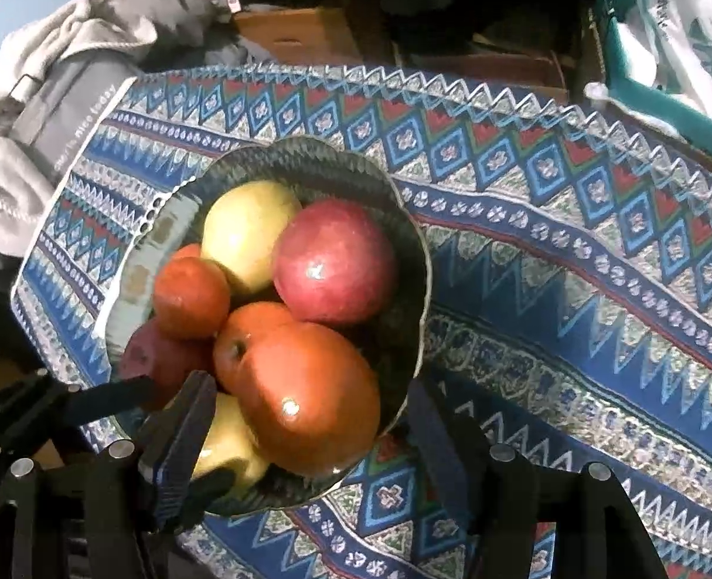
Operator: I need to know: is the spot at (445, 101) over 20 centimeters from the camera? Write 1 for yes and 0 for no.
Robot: 1
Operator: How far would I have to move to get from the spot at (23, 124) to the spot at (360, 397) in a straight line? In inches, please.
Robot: 22.7 inches
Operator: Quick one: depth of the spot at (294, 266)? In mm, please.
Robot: 171 millimeters
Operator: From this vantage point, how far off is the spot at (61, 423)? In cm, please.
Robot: 13.1 centimeters
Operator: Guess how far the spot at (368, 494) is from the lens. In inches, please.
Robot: 6.7 inches
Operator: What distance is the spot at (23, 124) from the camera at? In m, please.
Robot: 0.311 meters
